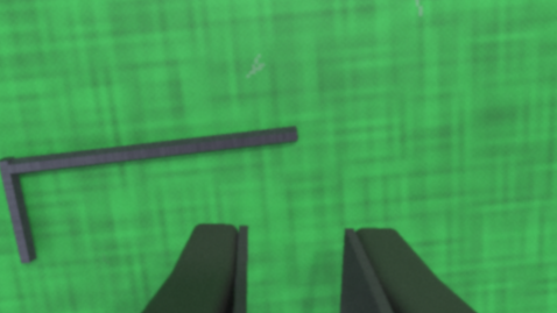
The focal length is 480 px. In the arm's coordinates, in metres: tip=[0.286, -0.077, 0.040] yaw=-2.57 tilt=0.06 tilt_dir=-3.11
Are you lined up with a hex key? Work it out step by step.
Hex key: pixel (118, 156)
Going straight down, the gripper lands at: (281, 221)
Gap right in the image ≈ -0.041 m
Gap up in the image ≈ 0.018 m
Image right, in the arm's axes = (cos(yaw), sin(yaw)) = (cos(-2.57), sin(-2.57)) = (-0.841, -0.541)
Image up, in the arm's axes = (-sin(yaw), cos(yaw)) = (0.541, -0.841)
Move = gap right × image right + gap up × image up = -0.041 × (-0.841, -0.541) + 0.018 × (0.541, -0.841) = (0.044, 0.007) m
New position = tip + move = (0.286, -0.077) + (0.044, 0.007) = (0.330, -0.070) m
Distance to move = √(0.044² + 0.007²) = 0.045 m
Lined up (within 0.02 m)? 0.045 ≥ 0.02, so no
